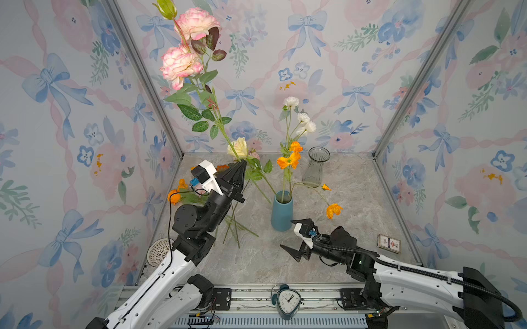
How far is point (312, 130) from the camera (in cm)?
76.5
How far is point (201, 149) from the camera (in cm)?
124.4
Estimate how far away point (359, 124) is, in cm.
111.8
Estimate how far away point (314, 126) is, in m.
0.760
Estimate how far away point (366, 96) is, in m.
0.992
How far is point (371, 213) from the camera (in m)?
0.988
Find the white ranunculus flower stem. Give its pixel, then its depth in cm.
(303, 125), 76.9 cm
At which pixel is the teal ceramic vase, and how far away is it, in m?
(282, 214), 0.901 m
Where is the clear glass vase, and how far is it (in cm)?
(312, 176), 111.4 cm
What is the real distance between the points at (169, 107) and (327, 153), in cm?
80.8
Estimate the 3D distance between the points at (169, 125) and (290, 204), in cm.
78.0
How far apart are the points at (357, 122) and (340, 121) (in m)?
0.097
